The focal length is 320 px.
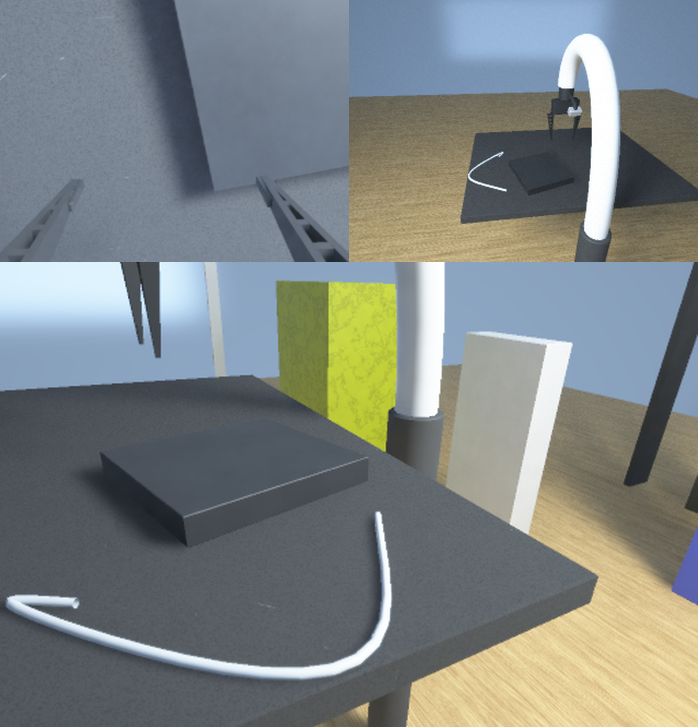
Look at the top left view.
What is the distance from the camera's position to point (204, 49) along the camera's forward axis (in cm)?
24.3

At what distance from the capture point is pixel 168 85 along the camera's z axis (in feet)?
0.93

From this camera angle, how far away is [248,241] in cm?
35.0

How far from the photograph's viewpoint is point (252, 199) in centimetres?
33.0

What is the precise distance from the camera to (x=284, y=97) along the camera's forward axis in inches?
10.14

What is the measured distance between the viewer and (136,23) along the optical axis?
0.26 meters

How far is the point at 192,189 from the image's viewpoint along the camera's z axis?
1.066 ft

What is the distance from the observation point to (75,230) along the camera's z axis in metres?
0.34
